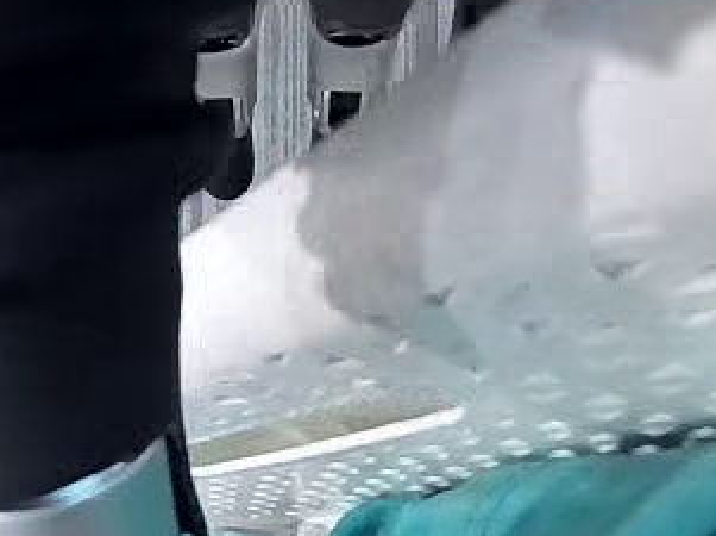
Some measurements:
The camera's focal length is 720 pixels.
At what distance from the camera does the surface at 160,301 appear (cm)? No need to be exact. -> around 6cm
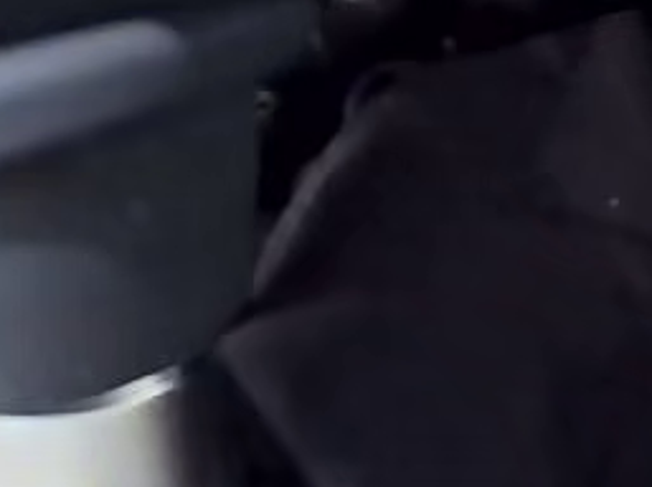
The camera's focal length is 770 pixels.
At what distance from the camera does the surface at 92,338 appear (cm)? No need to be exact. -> around 6cm
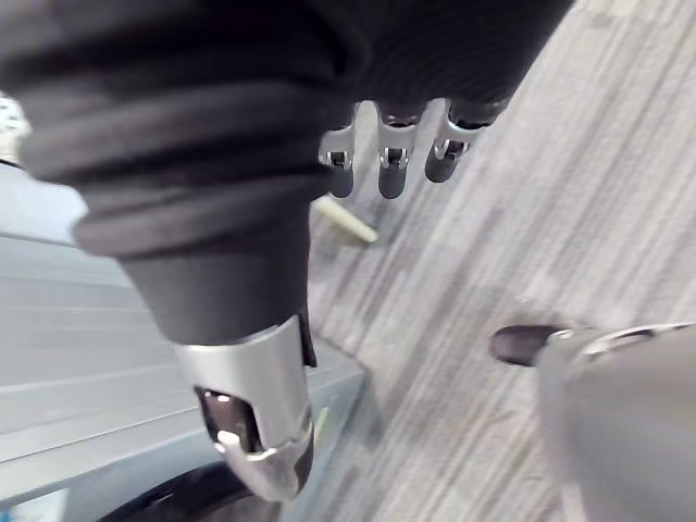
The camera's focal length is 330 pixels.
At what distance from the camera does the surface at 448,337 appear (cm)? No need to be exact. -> around 58cm
